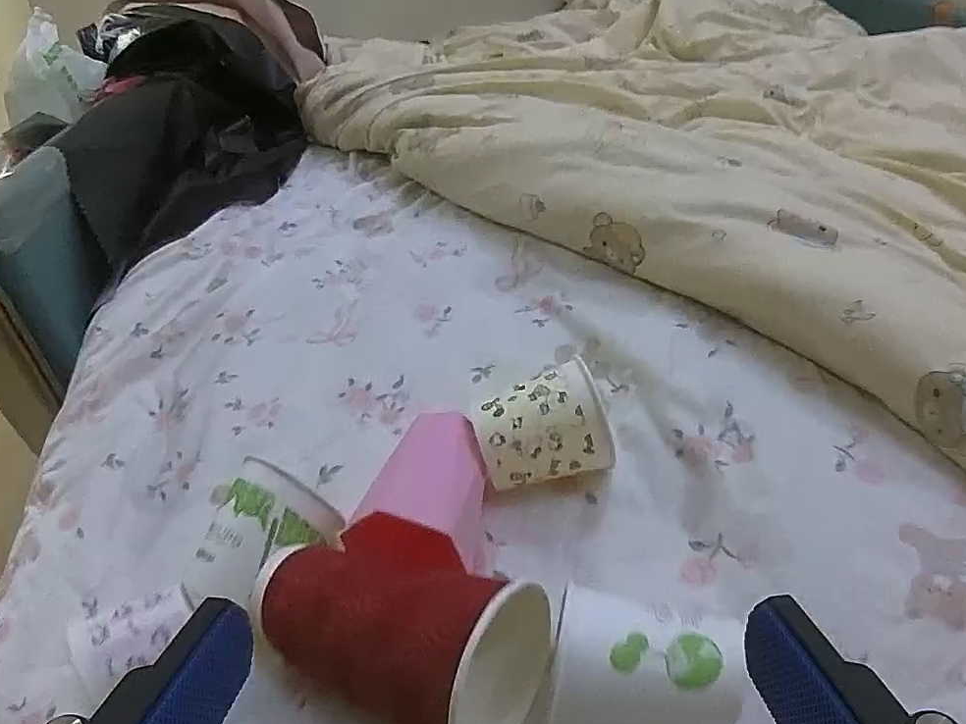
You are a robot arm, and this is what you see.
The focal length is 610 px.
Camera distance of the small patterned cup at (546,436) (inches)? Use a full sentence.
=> The small patterned cup at (546,436) is at a depth of 13.0 in.
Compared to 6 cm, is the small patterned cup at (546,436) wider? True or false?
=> true
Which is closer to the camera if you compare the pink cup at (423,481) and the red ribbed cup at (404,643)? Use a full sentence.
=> Between the pink cup at (423,481) and the red ribbed cup at (404,643), the one that comes first in depth is the red ribbed cup.
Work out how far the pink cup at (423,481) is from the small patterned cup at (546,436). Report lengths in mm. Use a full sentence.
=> The actual distance between the pink cup at (423,481) and the small patterned cup at (546,436) is close to 73 mm.
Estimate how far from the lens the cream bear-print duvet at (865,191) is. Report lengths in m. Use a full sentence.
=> Relative to the camera, the cream bear-print duvet at (865,191) sits at a depth of 0.423 m.
